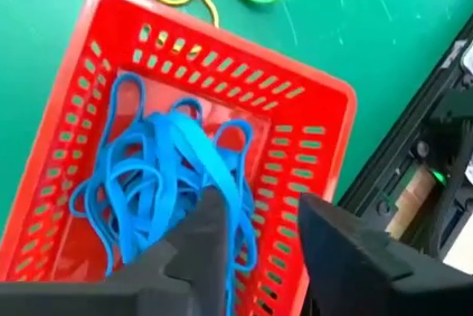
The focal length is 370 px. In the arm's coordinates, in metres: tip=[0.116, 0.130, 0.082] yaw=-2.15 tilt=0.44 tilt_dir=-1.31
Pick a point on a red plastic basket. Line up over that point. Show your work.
Red plastic basket: pixel (303, 109)
Going straight down, the gripper lands at: (223, 180)
Gap right in the picture: about 0.037 m
Gap up in the picture: about 0.031 m
Picture right, in the arm's axes = (cos(yaw), sin(yaw)) = (cos(-2.15), sin(-2.15)) = (-0.547, -0.837)
Picture up, in the arm's axes = (-sin(yaw), cos(yaw)) = (0.837, -0.547)
Move = gap right * picture right + gap up * picture up = 0.037 * (-0.547, -0.837) + 0.031 * (0.837, -0.547) = (0.006, -0.048) m
New position = tip + move = (0.116, 0.130) + (0.006, -0.048) = (0.122, 0.082) m
Length of the move = sqrt(0.006^2 + (-0.048)^2) = 0.048 m
Lined up to begin with (within 0.02 m)? 0.048 >= 0.02, so no
